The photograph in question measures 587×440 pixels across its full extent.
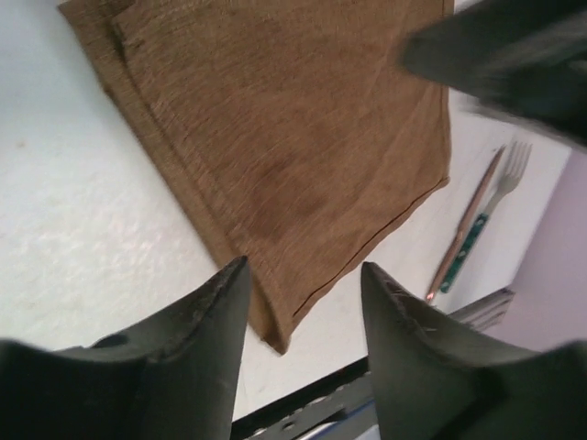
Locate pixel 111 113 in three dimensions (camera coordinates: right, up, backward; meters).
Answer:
(-0.076, 0.045, -0.167)

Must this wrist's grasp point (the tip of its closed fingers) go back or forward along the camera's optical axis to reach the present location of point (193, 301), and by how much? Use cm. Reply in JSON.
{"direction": "back", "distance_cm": 4.9}

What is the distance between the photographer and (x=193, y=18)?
6.38 inches

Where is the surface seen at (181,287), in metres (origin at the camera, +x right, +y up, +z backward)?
(-0.064, -0.039, -0.228)

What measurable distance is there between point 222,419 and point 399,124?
0.26 meters

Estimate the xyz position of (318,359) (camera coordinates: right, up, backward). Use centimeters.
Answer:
(2.4, -13.3, -37.2)

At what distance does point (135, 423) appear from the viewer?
5.3 cm

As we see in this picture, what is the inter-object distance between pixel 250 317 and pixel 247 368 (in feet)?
0.19

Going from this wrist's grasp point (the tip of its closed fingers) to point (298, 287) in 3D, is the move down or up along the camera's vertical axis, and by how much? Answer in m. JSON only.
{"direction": "down", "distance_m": 0.031}

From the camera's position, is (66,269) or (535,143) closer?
(66,269)

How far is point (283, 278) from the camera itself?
0.27 meters

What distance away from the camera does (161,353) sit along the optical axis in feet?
0.21

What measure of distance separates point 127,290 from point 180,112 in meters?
0.10

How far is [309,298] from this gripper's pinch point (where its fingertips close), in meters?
0.15

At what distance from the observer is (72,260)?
0.18m

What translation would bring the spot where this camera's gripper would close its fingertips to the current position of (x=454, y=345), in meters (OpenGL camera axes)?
(0.025, -0.004, 0.080)

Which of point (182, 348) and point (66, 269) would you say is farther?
point (66, 269)

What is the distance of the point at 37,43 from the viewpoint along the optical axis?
0.464 feet

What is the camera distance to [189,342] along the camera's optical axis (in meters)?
0.07

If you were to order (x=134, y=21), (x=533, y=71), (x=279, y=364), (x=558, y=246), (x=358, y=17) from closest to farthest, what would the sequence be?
(x=533, y=71)
(x=134, y=21)
(x=358, y=17)
(x=279, y=364)
(x=558, y=246)

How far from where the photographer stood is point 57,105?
153mm

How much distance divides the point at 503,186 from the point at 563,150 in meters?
0.26

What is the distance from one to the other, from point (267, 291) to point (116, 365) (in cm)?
22.3

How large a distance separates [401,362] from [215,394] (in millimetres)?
40

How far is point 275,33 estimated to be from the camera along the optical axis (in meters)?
0.19

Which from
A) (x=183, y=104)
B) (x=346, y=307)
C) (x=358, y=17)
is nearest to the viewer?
(x=183, y=104)

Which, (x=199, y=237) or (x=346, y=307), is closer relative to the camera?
(x=199, y=237)
